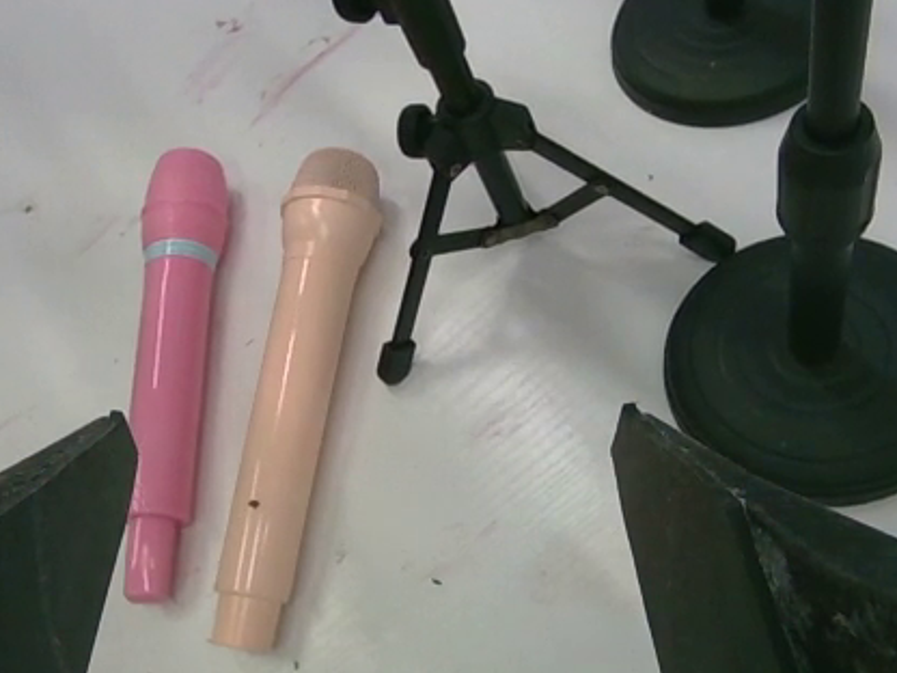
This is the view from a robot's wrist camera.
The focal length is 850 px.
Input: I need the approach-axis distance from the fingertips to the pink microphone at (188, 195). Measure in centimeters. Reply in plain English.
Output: Ignoring sideways offset, the pink microphone at (188, 195) is ahead of the fingertips along the gripper's axis by 25.7 cm.
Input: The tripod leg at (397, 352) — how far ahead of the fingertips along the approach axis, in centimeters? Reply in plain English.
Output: The tripod leg at (397, 352) lies ahead of the gripper tips, along the gripper axis, by 15.2 cm.
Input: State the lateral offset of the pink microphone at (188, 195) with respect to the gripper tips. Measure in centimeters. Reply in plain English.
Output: The side offset from the fingertips to the pink microphone at (188, 195) works out to 10.6 cm to the left.
